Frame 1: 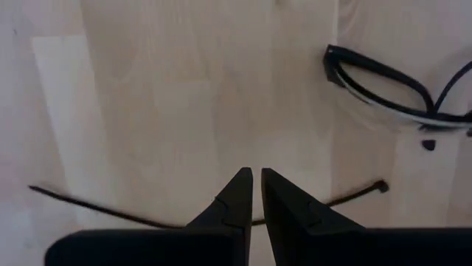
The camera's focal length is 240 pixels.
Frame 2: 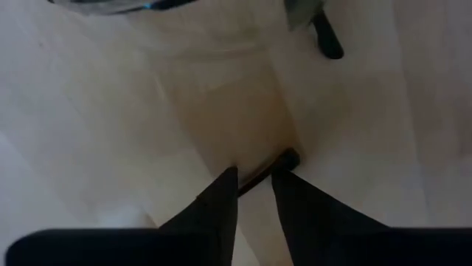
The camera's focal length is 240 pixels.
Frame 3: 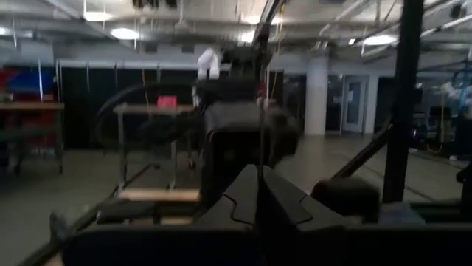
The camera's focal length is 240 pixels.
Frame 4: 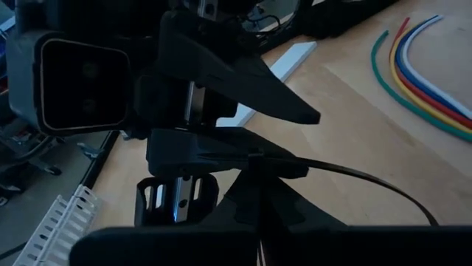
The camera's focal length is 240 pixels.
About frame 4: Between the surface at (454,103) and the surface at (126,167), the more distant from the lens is the surface at (126,167).
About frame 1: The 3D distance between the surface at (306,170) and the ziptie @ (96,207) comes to 16 cm.
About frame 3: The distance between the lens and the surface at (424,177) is 341 cm.
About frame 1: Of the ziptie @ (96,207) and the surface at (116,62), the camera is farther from the ziptie @ (96,207).
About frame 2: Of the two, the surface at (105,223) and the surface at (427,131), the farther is the surface at (105,223).
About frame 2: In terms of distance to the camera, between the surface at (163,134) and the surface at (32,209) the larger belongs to the surface at (32,209).
